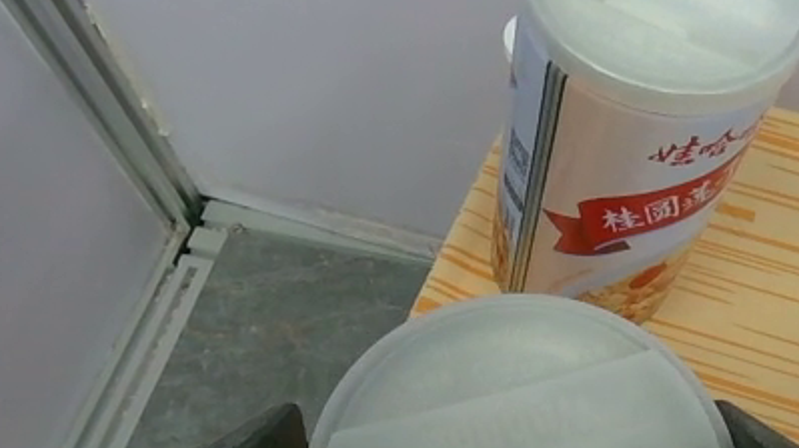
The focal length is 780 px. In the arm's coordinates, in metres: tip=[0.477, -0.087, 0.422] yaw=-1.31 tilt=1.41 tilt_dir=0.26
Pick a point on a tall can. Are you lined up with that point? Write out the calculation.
Tall can: pixel (665, 23)
Going straight down, the gripper lands at: (498, 417)
Gap right in the image ≈ 0.037 m
Gap up in the image ≈ 0.084 m
Image right, in the arm's axes = (cos(yaw), sin(yaw)) = (cos(-1.31), sin(-1.31)) = (0.258, -0.966)
Image up, in the arm's axes = (-sin(yaw), cos(yaw)) = (0.966, 0.258)
Move = gap right × image right + gap up × image up = 0.037 × (0.258, -0.966) + 0.084 × (0.966, 0.258) = (0.091, -0.014) m
Goal = tip + move = (0.477, -0.087) + (0.091, -0.014) = (0.568, -0.101) m
Distance to move = √(0.091² + (-0.014)²) = 0.092 m
Lined up (within 0.02 m)? 0.092 ≥ 0.02, so no
